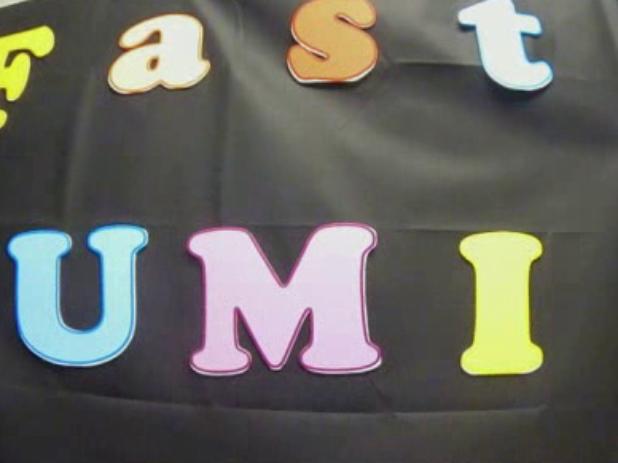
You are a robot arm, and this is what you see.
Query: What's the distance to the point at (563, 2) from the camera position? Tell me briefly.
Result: Roughly 44 in.
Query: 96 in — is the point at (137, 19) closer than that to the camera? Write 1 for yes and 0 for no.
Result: 1
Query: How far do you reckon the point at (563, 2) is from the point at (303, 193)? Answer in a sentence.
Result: I'd say 35 in.
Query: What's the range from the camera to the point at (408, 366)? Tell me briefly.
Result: Estimated at 36 in.
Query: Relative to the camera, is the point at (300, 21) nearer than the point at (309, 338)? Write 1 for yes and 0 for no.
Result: 0
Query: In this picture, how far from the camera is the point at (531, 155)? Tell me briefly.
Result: 39 in, roughly.
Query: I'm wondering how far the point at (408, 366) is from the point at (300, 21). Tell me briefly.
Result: Straight line: 35 in.
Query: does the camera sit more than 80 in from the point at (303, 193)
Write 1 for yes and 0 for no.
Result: 0
